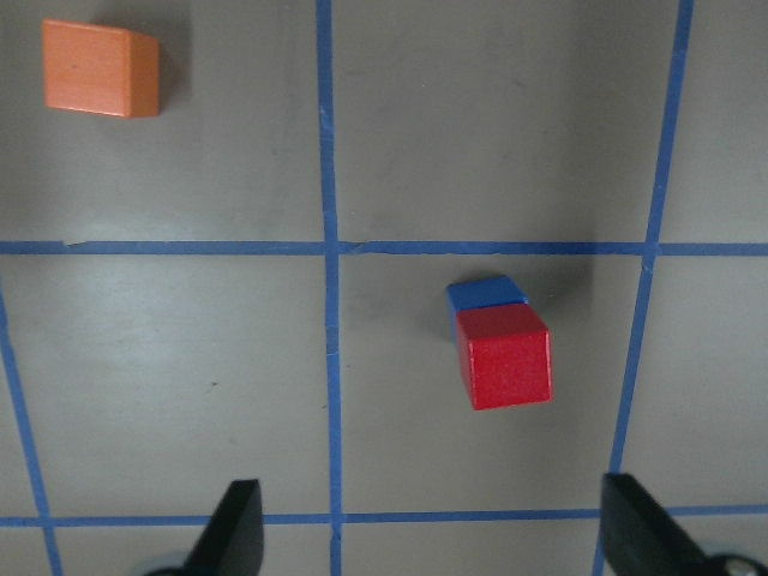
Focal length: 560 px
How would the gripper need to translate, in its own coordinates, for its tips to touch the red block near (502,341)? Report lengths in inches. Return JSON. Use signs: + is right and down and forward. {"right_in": 2.2, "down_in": -0.3, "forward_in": 6.7}
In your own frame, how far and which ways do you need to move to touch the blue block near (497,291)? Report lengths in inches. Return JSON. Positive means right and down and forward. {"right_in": 2.5, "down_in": -1.2, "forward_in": 9.2}
